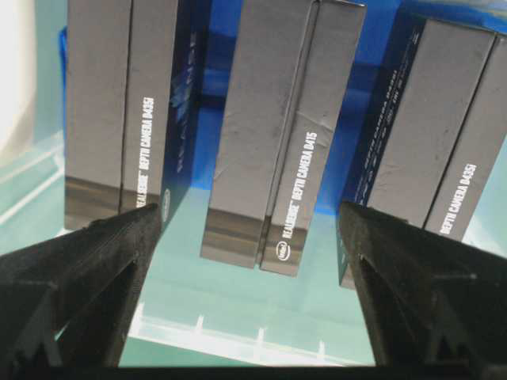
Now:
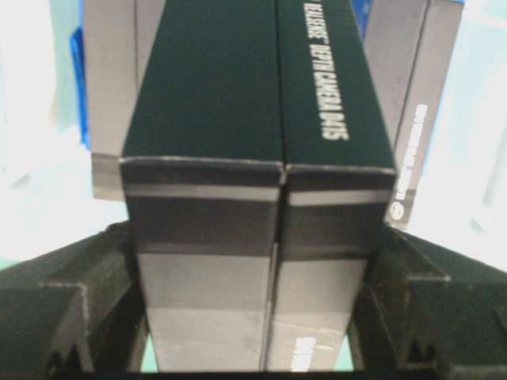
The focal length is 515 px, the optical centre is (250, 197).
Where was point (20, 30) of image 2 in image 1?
out of view
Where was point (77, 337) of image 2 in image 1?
on the gripper
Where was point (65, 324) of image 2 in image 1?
on the gripper
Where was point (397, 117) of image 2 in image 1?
[437, 175]
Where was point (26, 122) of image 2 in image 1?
out of view
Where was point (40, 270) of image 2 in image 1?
on the gripper
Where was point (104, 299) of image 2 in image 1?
on the gripper
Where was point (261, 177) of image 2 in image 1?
out of view
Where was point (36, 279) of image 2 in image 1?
on the gripper
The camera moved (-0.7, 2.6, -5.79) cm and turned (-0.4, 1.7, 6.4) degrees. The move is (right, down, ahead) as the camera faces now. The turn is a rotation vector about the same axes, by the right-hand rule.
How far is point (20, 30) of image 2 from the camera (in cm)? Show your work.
Same point in image 1: out of view, so can't triangulate
Estimated depth ≈ 29.9 cm
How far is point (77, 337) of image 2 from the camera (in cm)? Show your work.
Same point in image 1: it moves with the camera, so can't triangulate
Estimated depth ≈ 9.1 cm
